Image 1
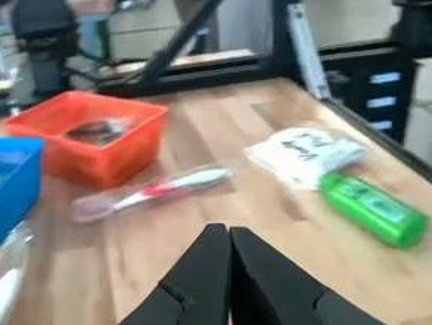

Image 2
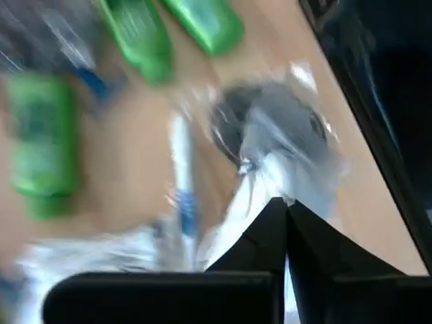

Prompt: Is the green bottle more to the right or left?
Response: left

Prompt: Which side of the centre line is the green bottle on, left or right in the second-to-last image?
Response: right

